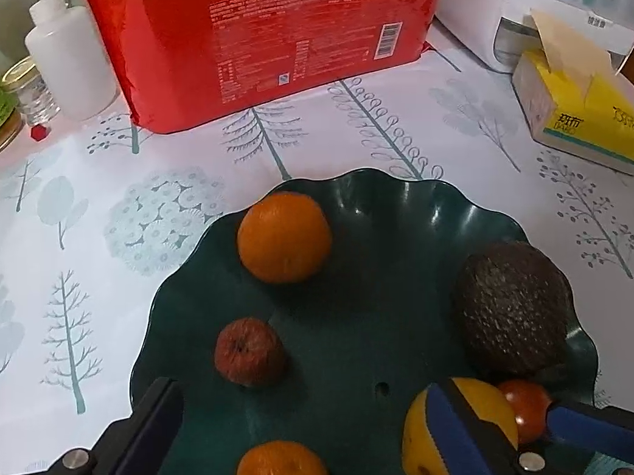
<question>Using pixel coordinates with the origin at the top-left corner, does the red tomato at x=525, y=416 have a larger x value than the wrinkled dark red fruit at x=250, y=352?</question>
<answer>yes</answer>
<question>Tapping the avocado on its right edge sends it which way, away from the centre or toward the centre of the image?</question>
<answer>toward the centre</answer>
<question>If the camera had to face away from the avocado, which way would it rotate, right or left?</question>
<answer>left</answer>
